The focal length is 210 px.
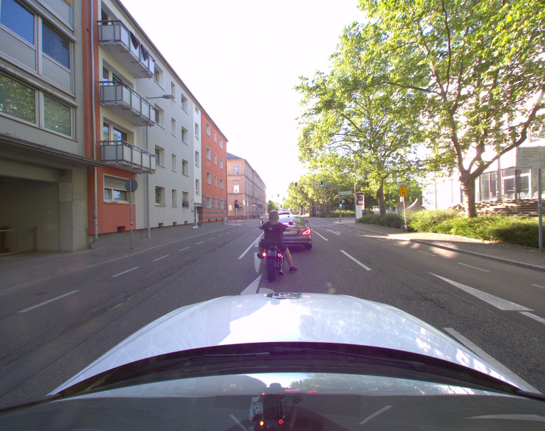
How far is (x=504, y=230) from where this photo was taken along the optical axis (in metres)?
8.26

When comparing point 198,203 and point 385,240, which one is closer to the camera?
point 385,240

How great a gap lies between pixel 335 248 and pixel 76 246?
10.8 metres

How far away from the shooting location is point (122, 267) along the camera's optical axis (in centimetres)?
701

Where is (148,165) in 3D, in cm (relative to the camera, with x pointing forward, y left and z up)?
(1208, 682, 275)

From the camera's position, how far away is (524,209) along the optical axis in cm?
1360

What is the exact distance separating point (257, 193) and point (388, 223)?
172 feet

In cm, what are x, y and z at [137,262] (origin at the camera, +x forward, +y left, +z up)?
(743, 449, -155)

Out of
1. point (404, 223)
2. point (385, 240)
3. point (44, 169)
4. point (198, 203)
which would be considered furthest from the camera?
point (198, 203)

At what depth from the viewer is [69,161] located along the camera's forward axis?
8553 mm

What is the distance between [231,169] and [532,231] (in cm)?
4685

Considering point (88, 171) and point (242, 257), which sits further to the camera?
point (88, 171)

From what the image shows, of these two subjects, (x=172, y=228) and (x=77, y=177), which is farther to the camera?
(x=172, y=228)

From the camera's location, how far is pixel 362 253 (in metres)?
7.80

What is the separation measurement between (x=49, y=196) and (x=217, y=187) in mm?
18723

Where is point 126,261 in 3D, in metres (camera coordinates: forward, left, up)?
(7.69, 5.03, -1.58)

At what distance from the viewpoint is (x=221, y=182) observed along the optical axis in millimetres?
30168

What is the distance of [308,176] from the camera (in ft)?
172

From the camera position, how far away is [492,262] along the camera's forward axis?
6201mm

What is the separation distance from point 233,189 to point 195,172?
2814 cm

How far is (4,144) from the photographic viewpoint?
6.45m

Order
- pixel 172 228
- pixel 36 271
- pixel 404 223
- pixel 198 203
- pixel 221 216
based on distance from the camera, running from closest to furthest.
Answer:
1. pixel 36 271
2. pixel 404 223
3. pixel 172 228
4. pixel 198 203
5. pixel 221 216

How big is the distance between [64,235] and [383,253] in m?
12.8
